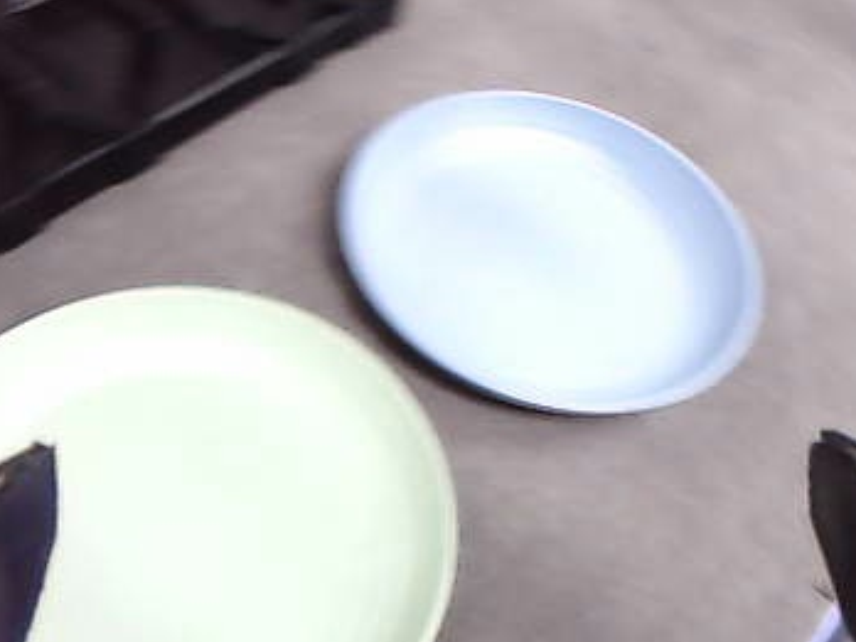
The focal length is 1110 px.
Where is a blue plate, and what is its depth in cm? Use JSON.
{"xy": [547, 247], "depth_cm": 55.0}
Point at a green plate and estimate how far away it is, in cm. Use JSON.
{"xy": [202, 547], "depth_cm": 40.9}
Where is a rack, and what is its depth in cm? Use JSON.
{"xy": [3, 77], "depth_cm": 44.8}
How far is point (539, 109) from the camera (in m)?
0.600
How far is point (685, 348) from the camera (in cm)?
52.5
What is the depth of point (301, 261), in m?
0.514
